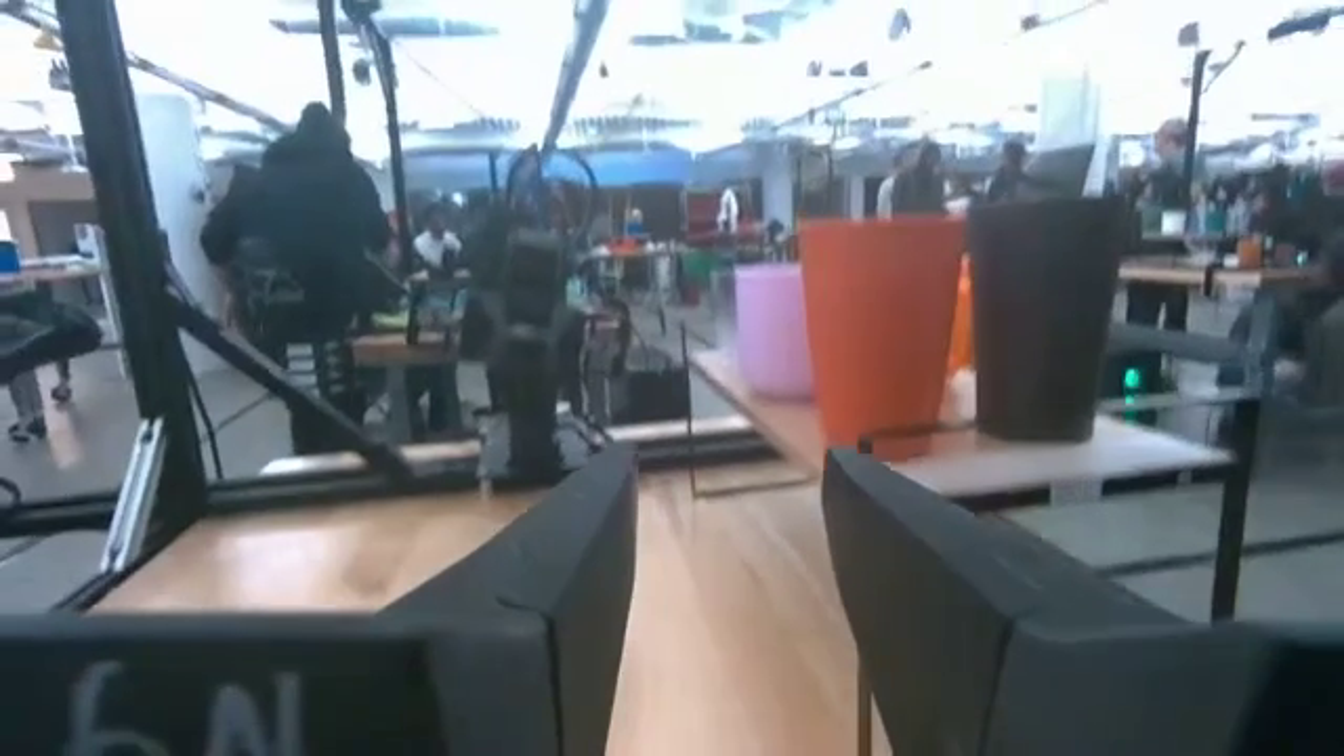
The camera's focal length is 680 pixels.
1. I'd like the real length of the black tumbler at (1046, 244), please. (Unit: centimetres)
12.3 cm
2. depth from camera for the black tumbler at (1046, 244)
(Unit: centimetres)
33.2 cm
